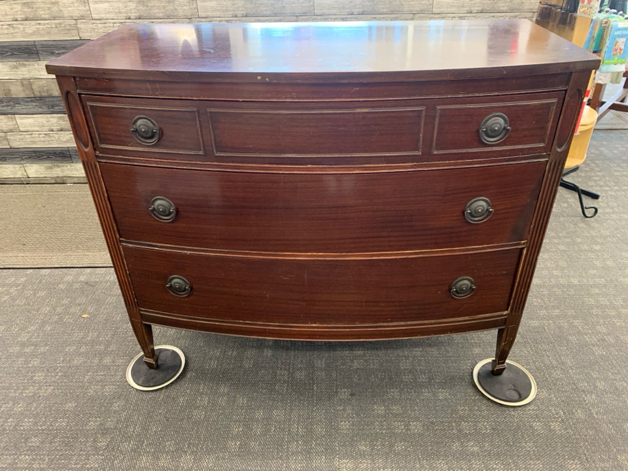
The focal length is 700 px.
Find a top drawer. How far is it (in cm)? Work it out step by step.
Pixel: (325, 127)
Edge pixels: (93, 131), (554, 127)
Span in the image = sqrt((554 - 93)^2 + (131 - 127)^2) = 461 px
Actual span: about 94.8 cm
Distance = focal length * actual span / span in the image = 700 * 94.8 / 461 = 143.9 cm
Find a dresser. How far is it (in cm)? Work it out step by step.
Pixel: (325, 173)
Edge pixels: (86, 173), (560, 173)
Span in the image = 560 - 86 = 474 px
Actual span: about 103.2 cm
Distance = focal length * actual span / span in the image = 700 * 103.2 / 474 = 152.4 cm
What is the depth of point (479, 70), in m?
1.358
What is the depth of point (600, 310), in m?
2.117
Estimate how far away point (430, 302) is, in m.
1.671
